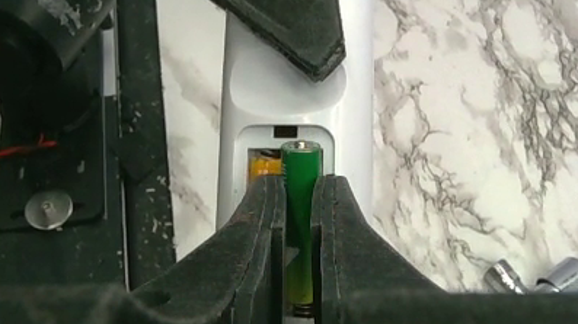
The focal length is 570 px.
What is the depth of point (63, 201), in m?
0.384
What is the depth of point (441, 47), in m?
0.536
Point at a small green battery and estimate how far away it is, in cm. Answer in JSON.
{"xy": [300, 154], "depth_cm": 13.9}
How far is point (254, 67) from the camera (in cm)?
16.0
